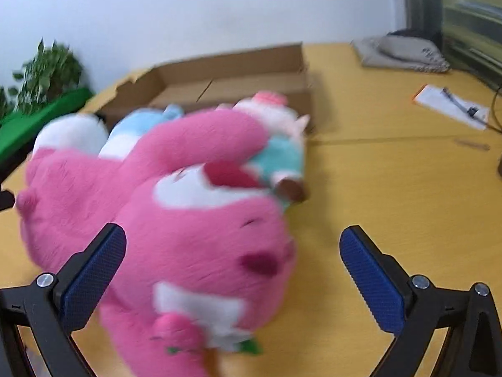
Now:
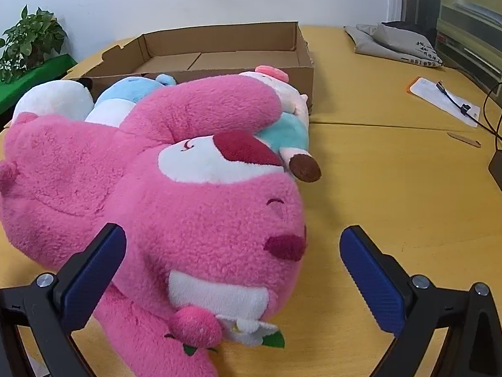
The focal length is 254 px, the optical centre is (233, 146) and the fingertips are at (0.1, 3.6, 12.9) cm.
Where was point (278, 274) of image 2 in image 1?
[255, 286]
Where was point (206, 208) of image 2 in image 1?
[190, 229]
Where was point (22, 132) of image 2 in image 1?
[40, 165]
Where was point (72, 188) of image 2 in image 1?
[83, 214]
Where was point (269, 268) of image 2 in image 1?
[245, 280]
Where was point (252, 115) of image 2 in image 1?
[237, 145]
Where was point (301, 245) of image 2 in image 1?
[277, 261]
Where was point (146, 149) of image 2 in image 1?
[147, 179]
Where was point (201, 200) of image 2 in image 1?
[186, 222]
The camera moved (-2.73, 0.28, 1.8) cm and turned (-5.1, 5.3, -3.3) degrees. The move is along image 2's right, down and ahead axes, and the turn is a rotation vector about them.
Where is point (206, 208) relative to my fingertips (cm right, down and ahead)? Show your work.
Same point in image 1: (190, 229)
Lens distortion: small
Corrected for the turn = (190, 229) rotated by (5.1, -5.3, 3.3) degrees = (163, 203)
Shift in x = 163 - 206 = -43 px
Pixels from centre = 163 - 233 = -70 px
Depth = (focal length * move right - pixels from centre * move ahead) / shift = (254 * (-2.73) - (-70) * 1.8) / (-43) = (-693.42 - (-126)) / (-43) = -567.42 / (-43) = 13.2 cm
Right of the camera = (x - centre x) * depth / focal length = (206 - 233) * 13.2 / 254 = -1.4 cm
Down from the camera = (y - centre y) * depth / focal length = (208 - 146) * 13.2 / 254 = 3.2 cm
Offset = (right, down, depth) - fingertips = (-1.4, 3.2, 13.2) - (0.1, 3.6, 12.9) = (-1.5, -0.4, 0.3) cm
Is that point where the fingertips would close? yes
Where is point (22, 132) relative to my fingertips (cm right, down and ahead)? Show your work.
Same point in image 1: (40, 165)
Lens distortion: too large to triangulate
Estimated depth: about 16.1 cm
Right of the camera: about -18.1 cm
Down from the camera: about -1.2 cm
Offset = (right, down, depth) - fingertips = (-18.1, -1.2, 16.1) - (0.1, 3.6, 12.9) = (-18.2, -4.8, 3.2) cm
Is that point where the fingertips would close? no
